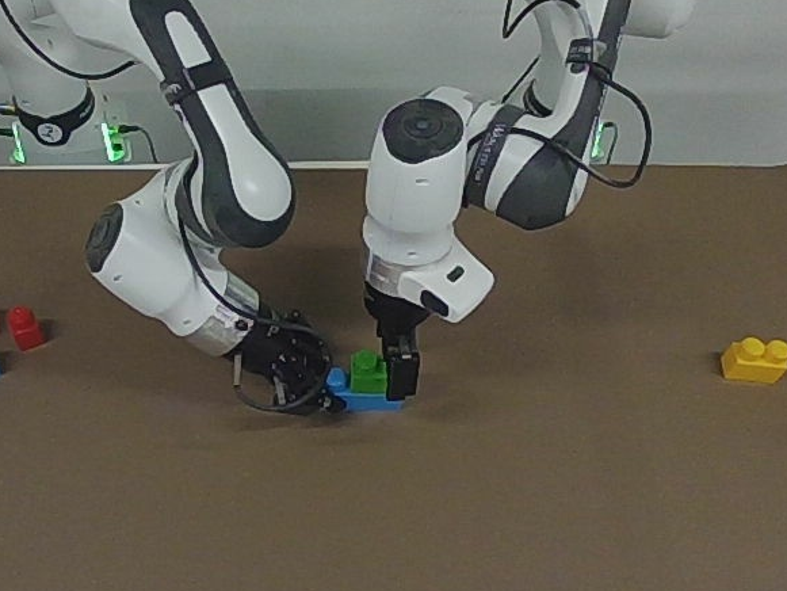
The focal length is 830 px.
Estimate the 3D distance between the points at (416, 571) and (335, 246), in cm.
46.9
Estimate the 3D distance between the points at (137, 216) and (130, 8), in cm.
18.7
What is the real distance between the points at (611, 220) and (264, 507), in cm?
64.5
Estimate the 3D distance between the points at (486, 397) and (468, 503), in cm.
14.4
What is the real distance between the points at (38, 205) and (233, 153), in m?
0.531
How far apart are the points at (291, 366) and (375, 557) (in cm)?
22.7
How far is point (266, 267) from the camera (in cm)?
113.2
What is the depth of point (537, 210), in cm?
75.0
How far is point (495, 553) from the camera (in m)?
0.903
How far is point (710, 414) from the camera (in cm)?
100.2
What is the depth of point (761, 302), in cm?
110.5
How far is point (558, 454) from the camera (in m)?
0.975
